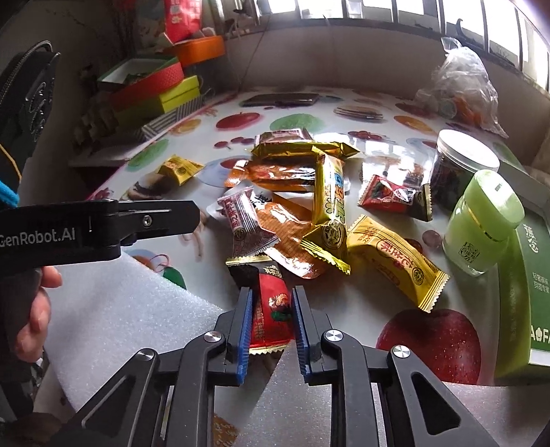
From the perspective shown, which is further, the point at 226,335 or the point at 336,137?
the point at 336,137

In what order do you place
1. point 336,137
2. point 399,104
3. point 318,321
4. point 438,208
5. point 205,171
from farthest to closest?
point 399,104
point 336,137
point 205,171
point 438,208
point 318,321

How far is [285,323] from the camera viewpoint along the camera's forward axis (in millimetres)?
112

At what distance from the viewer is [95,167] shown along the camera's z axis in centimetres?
49.0

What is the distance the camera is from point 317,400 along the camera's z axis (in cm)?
8.5

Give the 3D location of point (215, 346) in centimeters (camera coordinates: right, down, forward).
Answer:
(-2.1, 4.3, 6.9)

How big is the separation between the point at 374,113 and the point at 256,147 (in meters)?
0.259

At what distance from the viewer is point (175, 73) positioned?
416mm

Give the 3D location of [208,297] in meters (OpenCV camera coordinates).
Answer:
(-0.046, 0.051, 0.143)

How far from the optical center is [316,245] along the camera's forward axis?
132mm

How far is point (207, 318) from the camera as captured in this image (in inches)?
5.05

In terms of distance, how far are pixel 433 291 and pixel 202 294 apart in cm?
15.5

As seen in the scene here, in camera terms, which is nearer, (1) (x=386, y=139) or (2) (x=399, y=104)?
(1) (x=386, y=139)

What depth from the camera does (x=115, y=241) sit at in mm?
61

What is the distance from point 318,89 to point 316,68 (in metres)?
0.102

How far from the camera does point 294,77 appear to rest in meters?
0.565

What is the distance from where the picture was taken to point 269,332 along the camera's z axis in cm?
11.0

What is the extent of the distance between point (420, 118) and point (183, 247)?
1.518ft

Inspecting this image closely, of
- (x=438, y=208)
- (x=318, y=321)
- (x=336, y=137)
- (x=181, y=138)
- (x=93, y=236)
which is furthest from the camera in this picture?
(x=181, y=138)

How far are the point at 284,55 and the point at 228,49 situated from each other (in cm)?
19.5

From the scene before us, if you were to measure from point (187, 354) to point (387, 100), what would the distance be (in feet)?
1.873

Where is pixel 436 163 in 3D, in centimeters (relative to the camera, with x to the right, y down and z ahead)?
(15.9, -6.1, 17.1)

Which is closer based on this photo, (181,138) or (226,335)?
(226,335)
